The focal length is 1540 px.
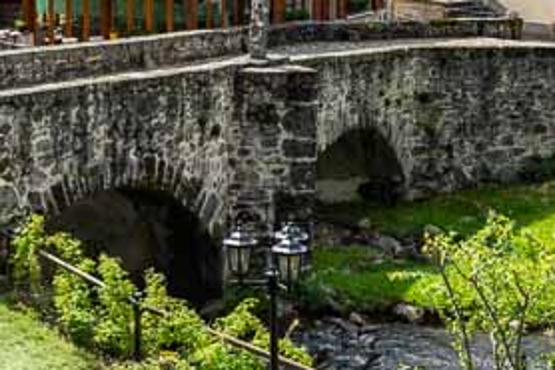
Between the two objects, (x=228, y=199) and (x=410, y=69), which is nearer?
(x=228, y=199)

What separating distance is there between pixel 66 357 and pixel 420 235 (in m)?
15.6

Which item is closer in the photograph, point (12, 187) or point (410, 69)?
point (12, 187)

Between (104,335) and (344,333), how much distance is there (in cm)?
923

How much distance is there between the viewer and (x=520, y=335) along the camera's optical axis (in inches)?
641

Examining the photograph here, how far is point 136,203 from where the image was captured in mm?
28346

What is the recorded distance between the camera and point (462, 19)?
4232 centimetres

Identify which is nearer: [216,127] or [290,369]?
[290,369]

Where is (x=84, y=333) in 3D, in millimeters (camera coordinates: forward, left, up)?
(18219, 2272, -1740)

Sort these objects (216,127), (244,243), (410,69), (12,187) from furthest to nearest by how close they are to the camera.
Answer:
1. (410,69)
2. (216,127)
3. (12,187)
4. (244,243)

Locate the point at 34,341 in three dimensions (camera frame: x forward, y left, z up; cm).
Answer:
(1746, 274, -176)

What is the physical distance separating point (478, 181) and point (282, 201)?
29.1 ft

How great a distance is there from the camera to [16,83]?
26281 mm

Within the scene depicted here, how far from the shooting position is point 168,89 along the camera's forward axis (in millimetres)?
25265

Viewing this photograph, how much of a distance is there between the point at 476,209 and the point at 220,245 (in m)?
8.29

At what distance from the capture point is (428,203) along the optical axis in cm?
3395

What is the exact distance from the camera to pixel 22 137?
22311 millimetres

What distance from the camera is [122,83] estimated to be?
79.6ft

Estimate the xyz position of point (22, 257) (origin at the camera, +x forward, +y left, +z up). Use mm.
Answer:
(19208, 3174, -896)

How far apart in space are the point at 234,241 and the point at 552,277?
4.07m

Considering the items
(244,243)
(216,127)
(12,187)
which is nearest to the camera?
(244,243)

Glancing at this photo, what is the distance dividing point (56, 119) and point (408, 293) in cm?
808

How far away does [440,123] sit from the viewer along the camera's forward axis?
112 ft
